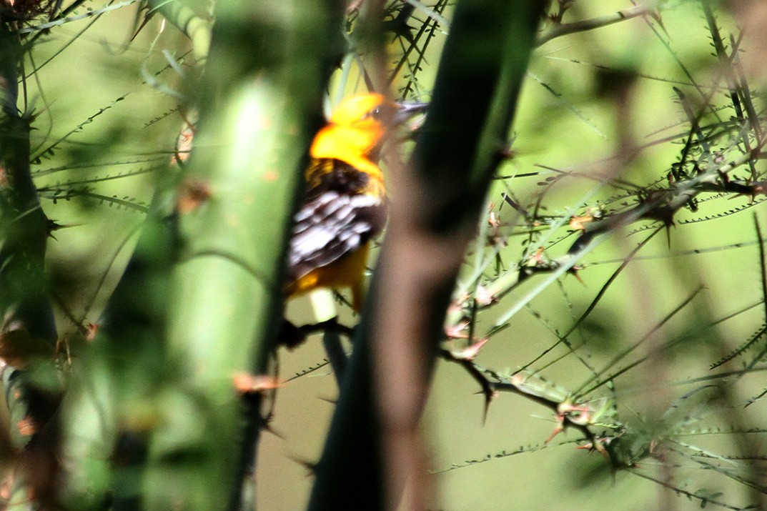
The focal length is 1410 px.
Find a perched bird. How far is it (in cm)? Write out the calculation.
Location: (342, 198)
Edges: (317, 287), (372, 93)
Size in the image = √((372 - 317)² + (287 - 93)²) = 202 px
True size ≈ 9.8 cm
Depth = focal length × true size / size in the image = 1410 × 9.8 / 202 = 68.4 cm
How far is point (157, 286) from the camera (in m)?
0.397
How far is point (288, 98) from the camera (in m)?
0.398
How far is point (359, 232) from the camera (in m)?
0.674
